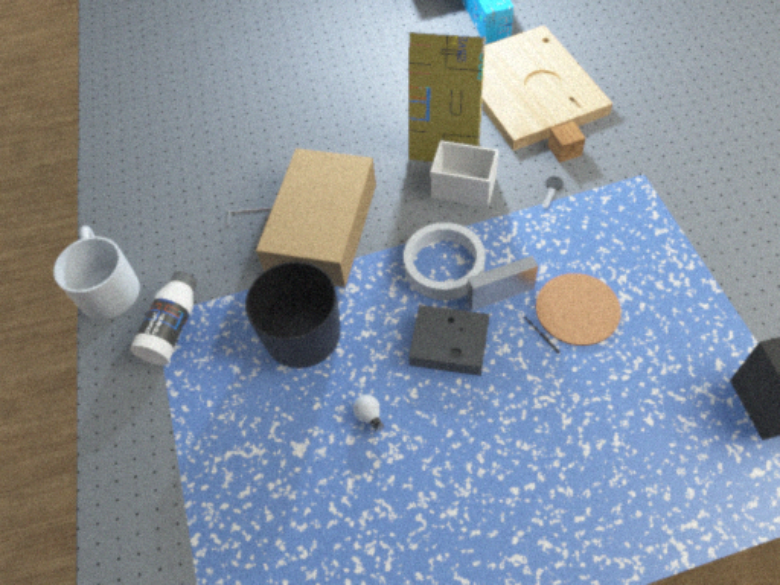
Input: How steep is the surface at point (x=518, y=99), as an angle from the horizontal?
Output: Roughly 0°
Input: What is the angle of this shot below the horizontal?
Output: Roughly 57°
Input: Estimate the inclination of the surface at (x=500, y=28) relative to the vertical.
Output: Roughly 0°
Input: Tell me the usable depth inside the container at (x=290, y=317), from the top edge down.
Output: Roughly 69 mm
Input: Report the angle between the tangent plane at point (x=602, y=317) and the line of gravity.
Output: Roughly 90°
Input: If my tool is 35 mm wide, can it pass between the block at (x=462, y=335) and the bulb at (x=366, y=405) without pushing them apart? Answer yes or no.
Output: Yes
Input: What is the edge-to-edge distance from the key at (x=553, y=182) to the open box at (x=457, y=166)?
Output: Roughly 64 mm
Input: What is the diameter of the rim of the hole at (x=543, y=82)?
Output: Roughly 51 mm
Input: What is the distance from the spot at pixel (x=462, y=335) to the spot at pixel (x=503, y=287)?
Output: Roughly 75 mm
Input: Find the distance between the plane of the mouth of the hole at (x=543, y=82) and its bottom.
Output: Roughly 5 mm
